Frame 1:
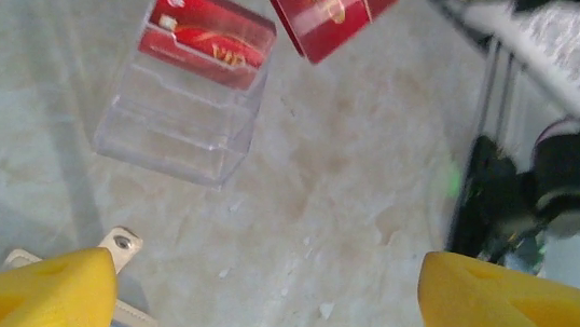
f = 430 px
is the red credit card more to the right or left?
Left
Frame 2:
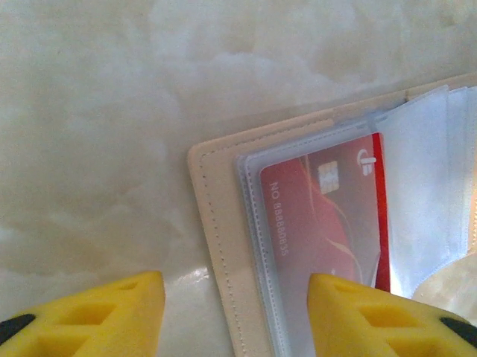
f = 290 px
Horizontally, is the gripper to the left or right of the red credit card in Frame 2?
Left
